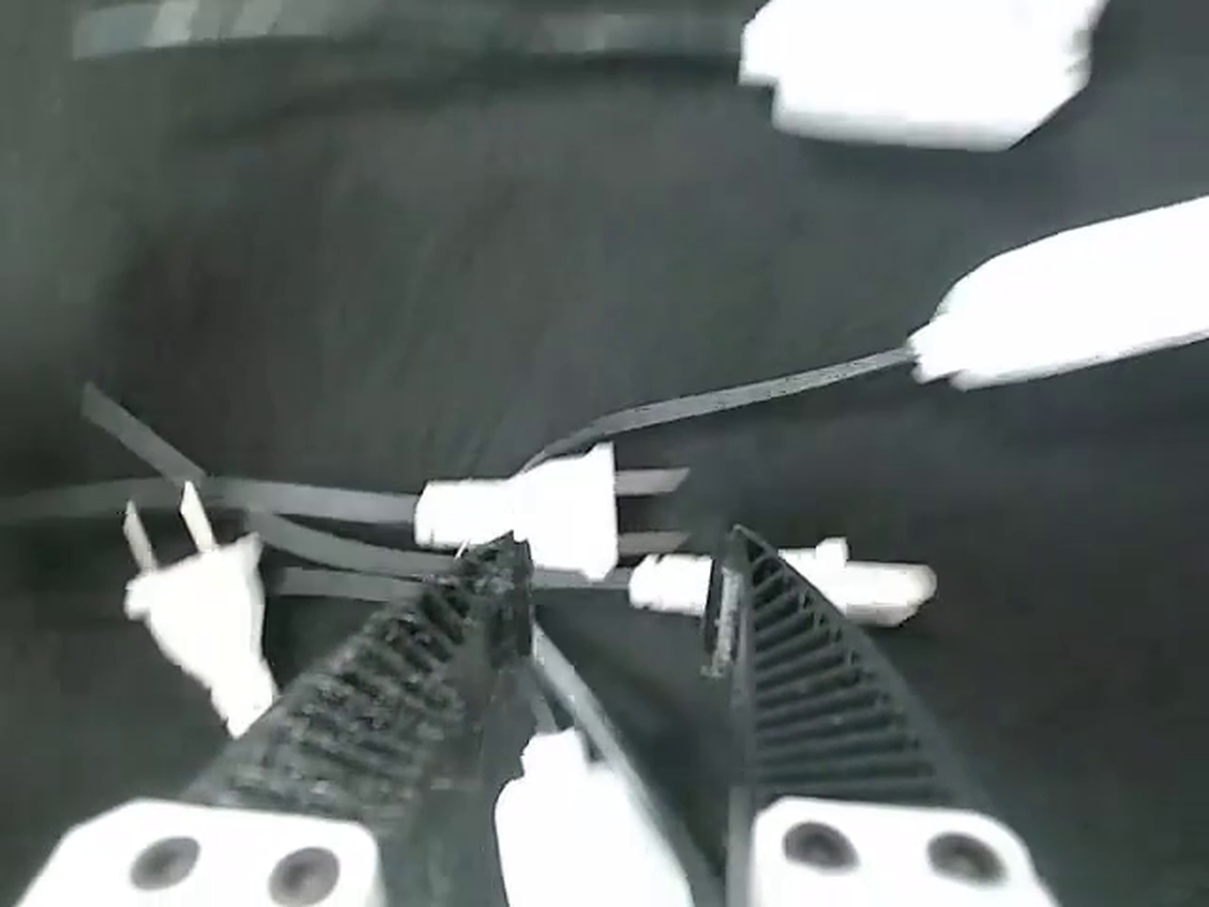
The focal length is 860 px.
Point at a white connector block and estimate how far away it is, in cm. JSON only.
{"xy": [560, 505], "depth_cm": 17.3}
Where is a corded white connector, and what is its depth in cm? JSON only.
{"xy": [199, 605], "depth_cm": 17.9}
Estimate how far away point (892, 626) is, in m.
0.173
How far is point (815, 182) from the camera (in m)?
0.173
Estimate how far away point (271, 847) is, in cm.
7.5
